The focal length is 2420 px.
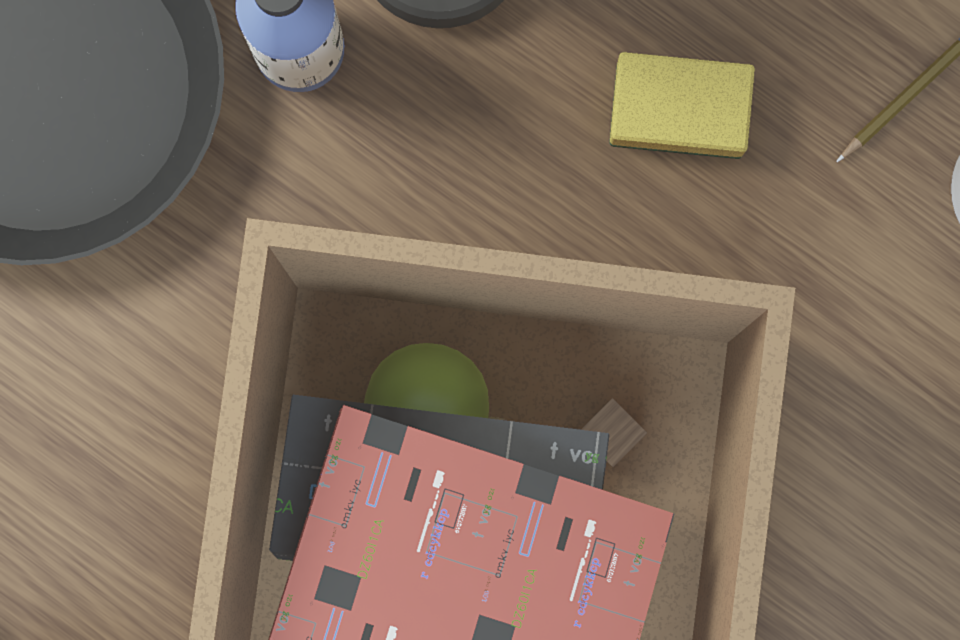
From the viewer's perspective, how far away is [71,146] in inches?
60.54

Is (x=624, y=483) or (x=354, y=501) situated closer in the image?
(x=354, y=501)

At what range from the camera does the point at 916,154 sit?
1.541 meters

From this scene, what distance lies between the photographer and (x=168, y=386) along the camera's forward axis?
5.011 feet

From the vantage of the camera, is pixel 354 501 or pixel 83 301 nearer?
pixel 354 501

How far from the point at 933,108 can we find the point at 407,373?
1.260 ft

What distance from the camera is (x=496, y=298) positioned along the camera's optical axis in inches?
56.61

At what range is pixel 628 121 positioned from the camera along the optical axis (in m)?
1.511

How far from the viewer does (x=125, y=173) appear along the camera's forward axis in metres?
1.536

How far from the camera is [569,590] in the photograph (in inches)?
53.70

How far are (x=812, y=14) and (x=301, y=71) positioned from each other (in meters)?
0.332

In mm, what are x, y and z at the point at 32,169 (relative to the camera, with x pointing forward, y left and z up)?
(1536, 284, 96)

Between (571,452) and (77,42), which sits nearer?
(571,452)

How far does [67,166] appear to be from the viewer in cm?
153.6

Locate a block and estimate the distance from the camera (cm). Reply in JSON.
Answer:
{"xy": [618, 430], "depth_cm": 149.2}

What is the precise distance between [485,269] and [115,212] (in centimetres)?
32.1

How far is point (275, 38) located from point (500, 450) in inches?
10.79

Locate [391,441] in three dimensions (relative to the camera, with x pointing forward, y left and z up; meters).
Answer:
(1.360, 0.050, -0.068)
